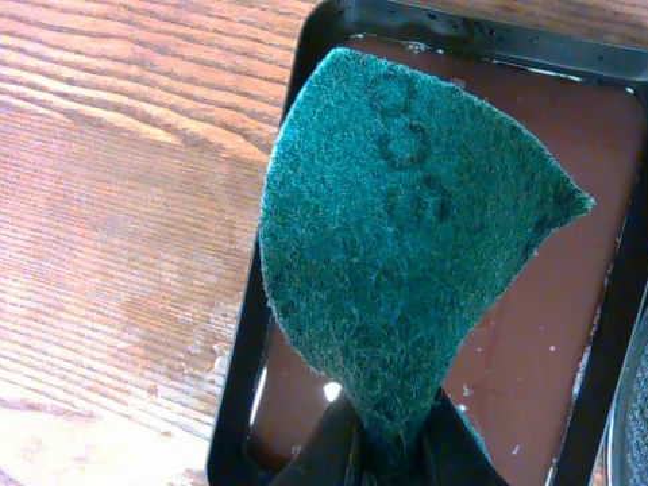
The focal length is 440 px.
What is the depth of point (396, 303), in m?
0.07
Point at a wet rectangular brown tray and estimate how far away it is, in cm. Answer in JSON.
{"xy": [601, 96], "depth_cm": 22.6}
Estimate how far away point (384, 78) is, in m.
0.08
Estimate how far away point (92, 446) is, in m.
0.28
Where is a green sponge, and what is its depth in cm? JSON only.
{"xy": [419, 191], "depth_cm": 7.5}
